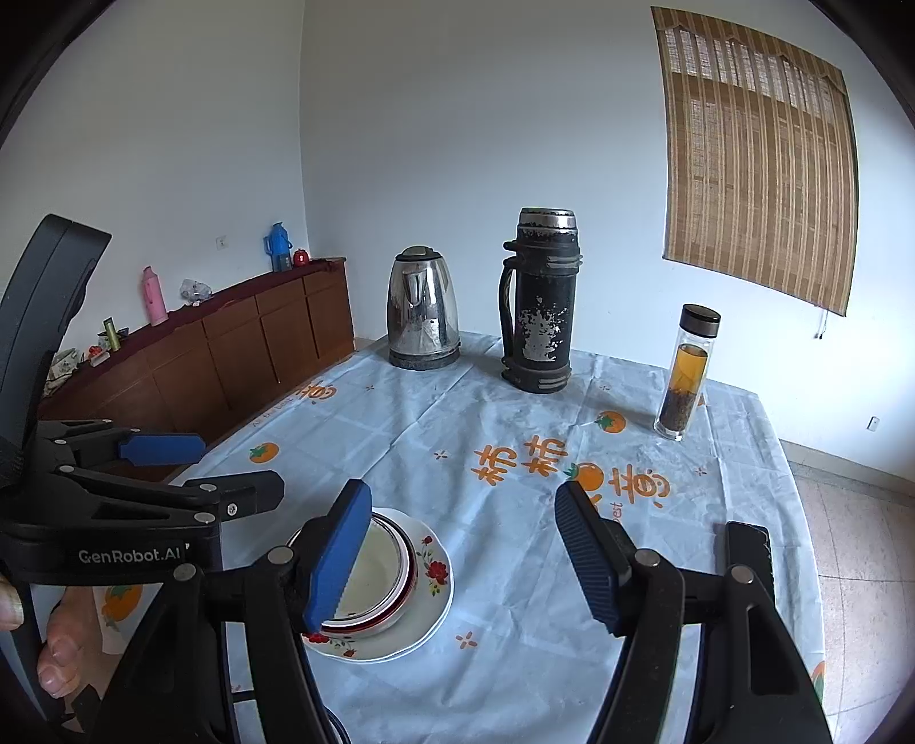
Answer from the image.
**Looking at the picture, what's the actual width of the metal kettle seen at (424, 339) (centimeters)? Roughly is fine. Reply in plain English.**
Maybe 15 centimetres.

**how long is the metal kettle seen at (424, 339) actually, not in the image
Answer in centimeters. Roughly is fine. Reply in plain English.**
It's about 26 centimetres long.

